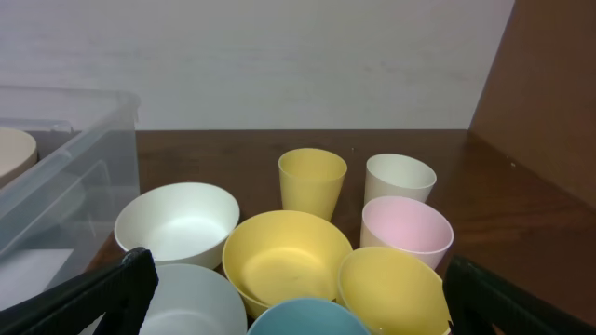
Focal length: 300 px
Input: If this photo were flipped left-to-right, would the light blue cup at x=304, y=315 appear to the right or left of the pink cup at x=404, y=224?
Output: right
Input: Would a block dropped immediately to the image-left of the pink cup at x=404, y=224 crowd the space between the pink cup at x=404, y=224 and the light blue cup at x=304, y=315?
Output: yes
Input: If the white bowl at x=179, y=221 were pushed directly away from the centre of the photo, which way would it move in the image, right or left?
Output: left
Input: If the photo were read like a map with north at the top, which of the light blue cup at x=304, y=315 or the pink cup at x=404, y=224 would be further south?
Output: the light blue cup
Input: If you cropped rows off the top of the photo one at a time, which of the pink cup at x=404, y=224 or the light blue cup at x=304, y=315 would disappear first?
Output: the pink cup
